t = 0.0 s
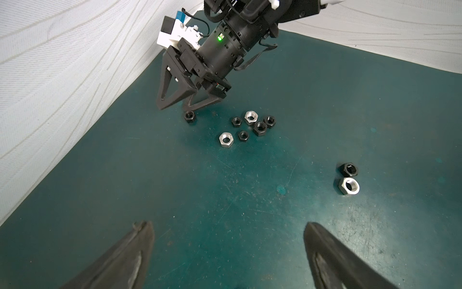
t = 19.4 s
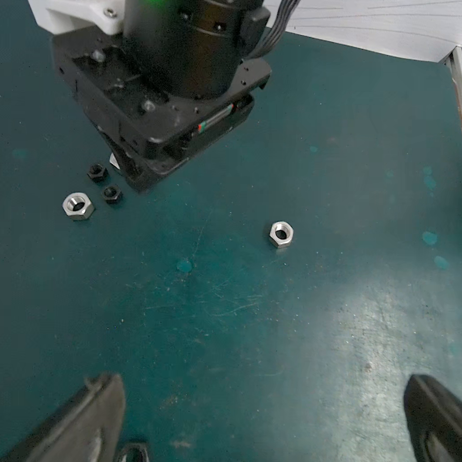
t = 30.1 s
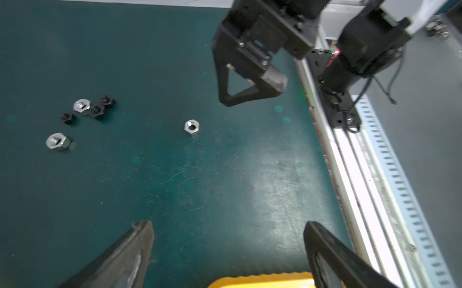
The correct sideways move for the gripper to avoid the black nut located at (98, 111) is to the right.
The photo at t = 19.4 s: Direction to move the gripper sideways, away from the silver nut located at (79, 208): right.
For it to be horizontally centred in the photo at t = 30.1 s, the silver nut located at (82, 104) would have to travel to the right.
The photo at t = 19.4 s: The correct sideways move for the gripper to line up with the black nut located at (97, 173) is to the left.
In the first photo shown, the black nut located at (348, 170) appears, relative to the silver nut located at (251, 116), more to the right.
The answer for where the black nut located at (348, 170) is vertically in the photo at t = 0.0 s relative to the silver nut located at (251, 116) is down.
